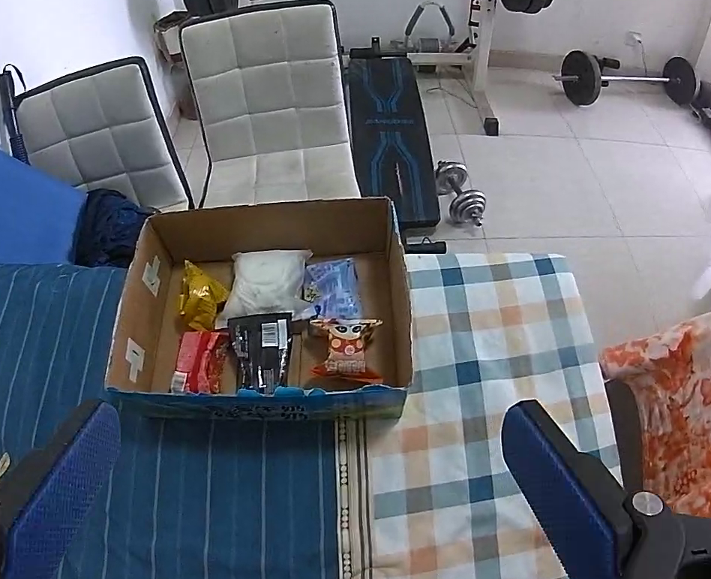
Input: Is it the case that the spot at pixel <681, 229> lies farther from the camera than the open cardboard box at <395, 241>? Return a boolean.
Output: true
Input: Is the spot at pixel <528, 238> more remote from the camera than the spot at pixel <687, 158>? Return a boolean.
Output: false
Input: Distance of the spot at pixel <406, 540> relative to the open cardboard box at <395, 241>?
Output: 13.3 inches
